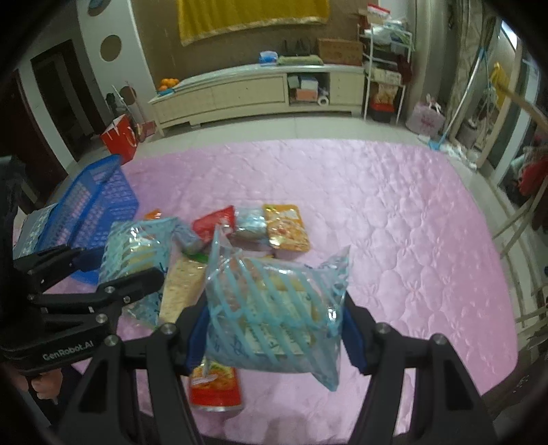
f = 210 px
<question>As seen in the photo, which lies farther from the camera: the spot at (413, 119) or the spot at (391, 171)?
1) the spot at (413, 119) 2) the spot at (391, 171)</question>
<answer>1)</answer>
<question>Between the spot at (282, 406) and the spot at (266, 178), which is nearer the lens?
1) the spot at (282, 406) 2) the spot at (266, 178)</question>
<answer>1)</answer>
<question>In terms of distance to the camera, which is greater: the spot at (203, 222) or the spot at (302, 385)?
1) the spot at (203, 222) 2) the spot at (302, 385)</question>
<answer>1)</answer>
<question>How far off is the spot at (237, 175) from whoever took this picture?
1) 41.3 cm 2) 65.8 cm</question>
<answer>1)</answer>
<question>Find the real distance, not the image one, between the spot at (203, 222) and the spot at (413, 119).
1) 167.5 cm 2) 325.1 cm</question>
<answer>1)</answer>
